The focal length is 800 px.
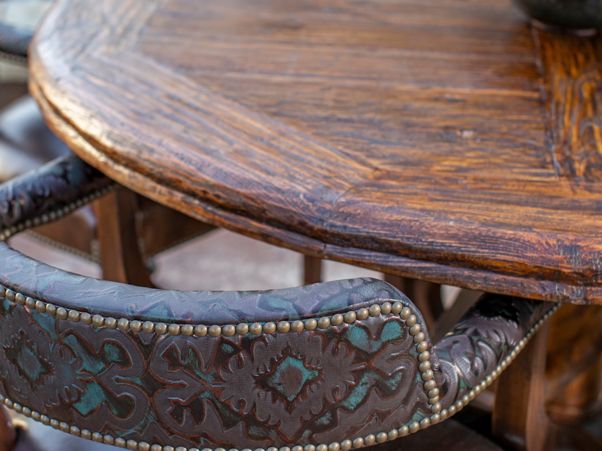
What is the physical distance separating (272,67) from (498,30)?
1.13ft

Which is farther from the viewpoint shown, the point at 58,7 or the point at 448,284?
the point at 58,7

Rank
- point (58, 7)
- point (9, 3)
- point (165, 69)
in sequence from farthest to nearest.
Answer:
point (9, 3), point (58, 7), point (165, 69)

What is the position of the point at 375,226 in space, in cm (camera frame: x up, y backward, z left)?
(0, -70, -7)

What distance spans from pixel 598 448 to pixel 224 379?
1035 millimetres

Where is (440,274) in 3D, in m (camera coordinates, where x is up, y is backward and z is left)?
(-0.04, -0.69, -0.12)

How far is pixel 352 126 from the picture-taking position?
0.85 meters

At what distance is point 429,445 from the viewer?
0.83 meters

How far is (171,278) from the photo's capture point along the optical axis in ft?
6.12

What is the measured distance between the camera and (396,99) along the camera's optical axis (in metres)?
0.90

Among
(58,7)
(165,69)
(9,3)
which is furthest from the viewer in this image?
(9,3)

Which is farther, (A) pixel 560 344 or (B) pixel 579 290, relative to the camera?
(A) pixel 560 344

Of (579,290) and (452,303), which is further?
(452,303)

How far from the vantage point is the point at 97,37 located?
104 cm

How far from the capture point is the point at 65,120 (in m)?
0.90

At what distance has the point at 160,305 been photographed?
1.70 ft

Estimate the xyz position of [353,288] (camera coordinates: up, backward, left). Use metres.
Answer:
(-0.04, -0.53, -0.03)

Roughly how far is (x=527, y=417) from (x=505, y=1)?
0.66m

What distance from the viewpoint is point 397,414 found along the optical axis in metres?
0.58

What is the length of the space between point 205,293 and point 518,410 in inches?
17.3

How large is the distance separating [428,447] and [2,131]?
3.23ft

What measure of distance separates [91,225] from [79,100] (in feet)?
1.37

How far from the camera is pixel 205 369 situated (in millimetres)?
524
